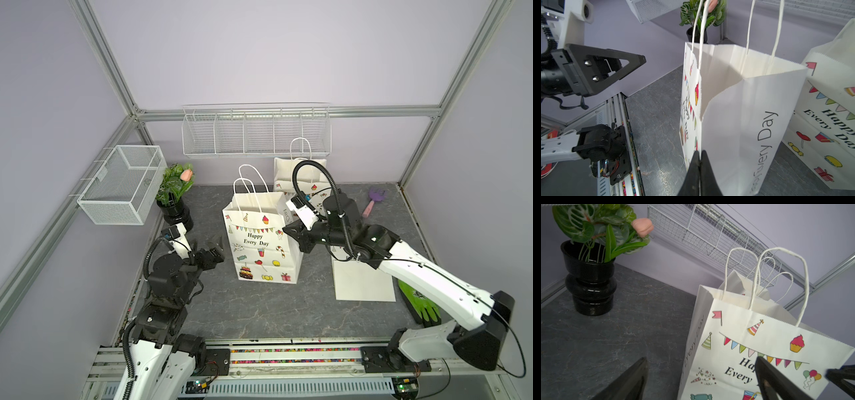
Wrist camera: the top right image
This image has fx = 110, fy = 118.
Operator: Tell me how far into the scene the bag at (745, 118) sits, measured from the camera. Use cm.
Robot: 11.6 cm
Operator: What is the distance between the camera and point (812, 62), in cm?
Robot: 19.0 cm
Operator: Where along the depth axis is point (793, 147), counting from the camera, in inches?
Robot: 12.7 in
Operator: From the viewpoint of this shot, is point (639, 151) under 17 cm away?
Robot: nope
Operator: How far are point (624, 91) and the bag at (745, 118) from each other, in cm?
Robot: 68.3 cm
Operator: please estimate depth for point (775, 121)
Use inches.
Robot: 5.0 in
